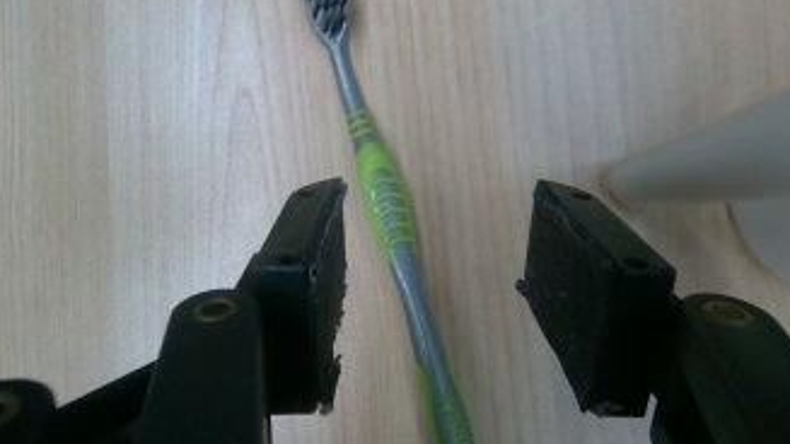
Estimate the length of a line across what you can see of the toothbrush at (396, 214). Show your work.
Actual size: about 1.2 cm
Endpoints: (373, 222), (410, 211)
Size in the image = sqrt((410 - 373)^2 + (222 - 211)^2) = 39 px
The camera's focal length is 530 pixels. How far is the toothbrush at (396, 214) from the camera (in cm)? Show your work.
Depth = focal length * actual size / size in the image = 530 * 1.2 / 39 = 16.3 cm
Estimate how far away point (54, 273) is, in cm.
17.2
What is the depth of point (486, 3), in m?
0.178
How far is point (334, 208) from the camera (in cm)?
10.0
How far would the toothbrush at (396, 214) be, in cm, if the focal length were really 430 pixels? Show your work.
Depth = focal length * actual size / size in the image = 430 * 1.2 / 39 = 13.2 cm
